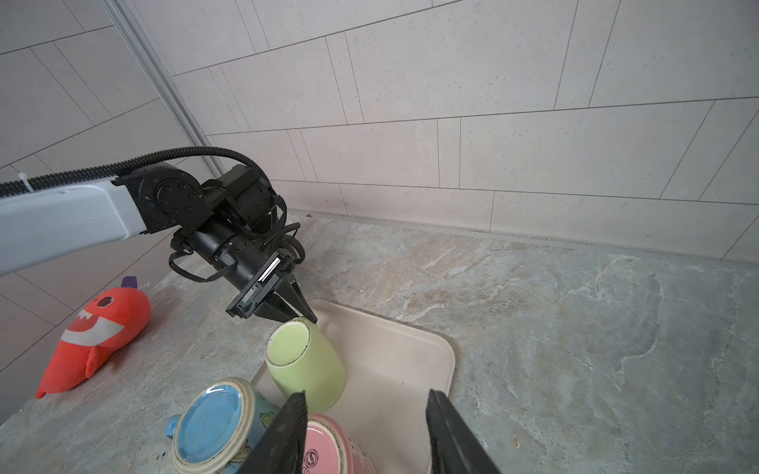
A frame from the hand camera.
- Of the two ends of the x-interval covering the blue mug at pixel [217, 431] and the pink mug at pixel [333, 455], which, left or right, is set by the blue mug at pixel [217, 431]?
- left
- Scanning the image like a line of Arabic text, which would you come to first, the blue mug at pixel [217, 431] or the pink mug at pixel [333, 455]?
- the pink mug
